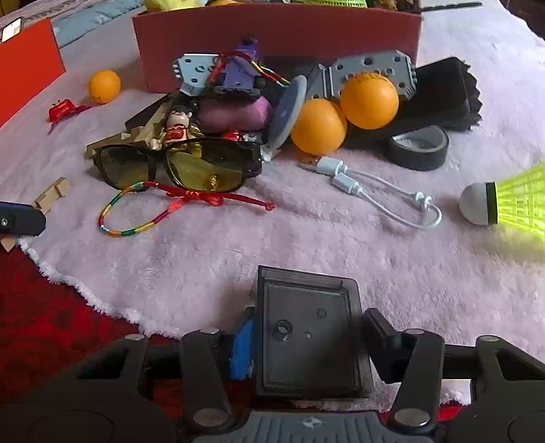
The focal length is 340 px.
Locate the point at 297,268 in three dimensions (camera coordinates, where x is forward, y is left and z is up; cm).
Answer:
(17.6, -1.3, -2.4)

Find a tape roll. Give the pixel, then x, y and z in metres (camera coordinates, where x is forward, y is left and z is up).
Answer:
(420, 147), at (0.232, -0.107, 0.055)

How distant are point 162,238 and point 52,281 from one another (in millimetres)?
80

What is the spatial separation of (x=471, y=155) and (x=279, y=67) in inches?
6.56

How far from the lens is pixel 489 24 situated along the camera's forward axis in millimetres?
545

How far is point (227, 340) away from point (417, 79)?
0.225 metres

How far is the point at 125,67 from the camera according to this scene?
1.405ft

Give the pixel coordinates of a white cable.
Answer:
(383, 195)

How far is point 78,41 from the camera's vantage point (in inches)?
27.90

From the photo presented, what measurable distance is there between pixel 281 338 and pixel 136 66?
446mm

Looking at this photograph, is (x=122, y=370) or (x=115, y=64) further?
(x=115, y=64)

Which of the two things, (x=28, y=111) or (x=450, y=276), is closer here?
(x=450, y=276)

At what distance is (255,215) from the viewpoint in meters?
0.203

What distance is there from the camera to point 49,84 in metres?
0.466

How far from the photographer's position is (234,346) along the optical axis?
0.322 ft

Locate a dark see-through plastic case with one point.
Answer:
(309, 329)

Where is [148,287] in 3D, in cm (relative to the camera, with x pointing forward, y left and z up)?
(17.5, 6.8, -3.5)

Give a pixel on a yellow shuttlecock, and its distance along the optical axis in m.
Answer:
[539, 200], 0.146 m

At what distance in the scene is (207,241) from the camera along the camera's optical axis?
0.636ft

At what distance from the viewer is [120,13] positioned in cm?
95.0

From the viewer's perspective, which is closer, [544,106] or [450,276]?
[450,276]
